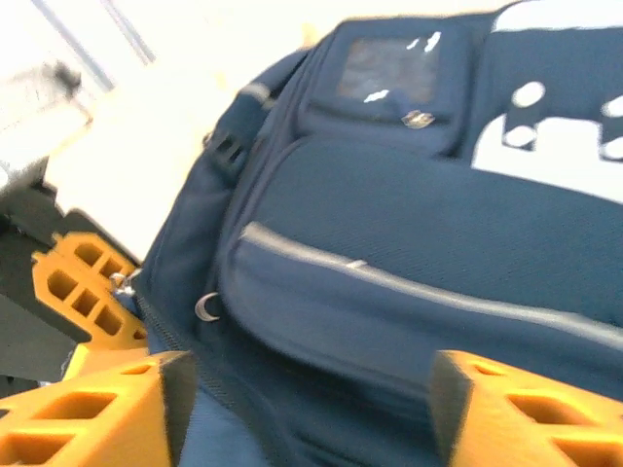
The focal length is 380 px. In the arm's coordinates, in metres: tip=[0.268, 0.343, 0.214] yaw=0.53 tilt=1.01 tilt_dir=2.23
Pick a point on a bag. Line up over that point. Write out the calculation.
Bag: at (362, 226)
Where the gripper would land: (365, 415)
Offset right in the image ~ 0.007 m
Offset up in the image ~ 0.117 m
Image right, in the arm's axes = (cos(yaw), sin(yaw)) = (cos(0.53), sin(0.53)) = (0.863, 0.506)
Image up, in the arm's axes = (-sin(yaw), cos(yaw)) = (-0.506, 0.863)
Move = offset right * image right + offset up * image up = 0.007 * (0.863, 0.506) + 0.117 * (-0.506, 0.863) = (-0.053, 0.105) m
Target = tip + move = (0.268, 0.343) + (-0.053, 0.105) = (0.215, 0.448) m
Distance to move = sqrt((-0.053)**2 + 0.105**2) = 0.118 m
Already lined up (within 0.02 m)? 0.118 >= 0.02, so no
